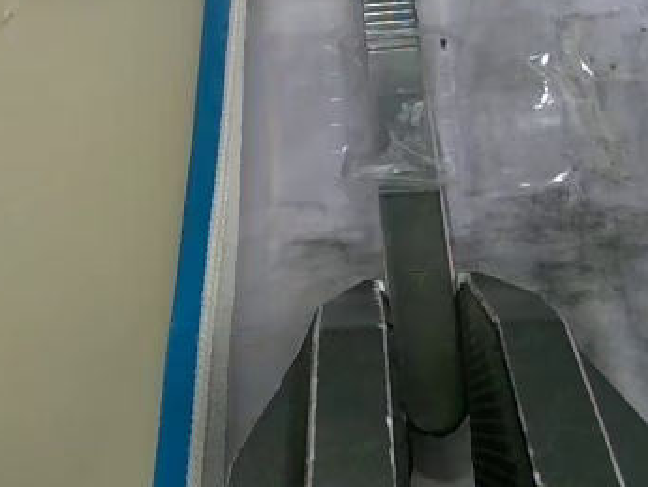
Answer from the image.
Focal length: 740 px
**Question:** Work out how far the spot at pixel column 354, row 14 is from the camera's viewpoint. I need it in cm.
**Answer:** Looks like 12.3 cm.

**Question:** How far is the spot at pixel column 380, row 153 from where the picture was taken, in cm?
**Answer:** Estimated at 11.1 cm.

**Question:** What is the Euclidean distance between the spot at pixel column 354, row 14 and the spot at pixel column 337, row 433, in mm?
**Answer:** About 80 mm.

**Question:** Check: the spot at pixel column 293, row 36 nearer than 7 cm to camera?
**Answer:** Nope.

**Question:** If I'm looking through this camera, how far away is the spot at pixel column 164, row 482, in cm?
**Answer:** 9.4 cm or so.

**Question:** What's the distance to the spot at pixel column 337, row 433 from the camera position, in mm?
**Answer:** Maybe 66 mm.

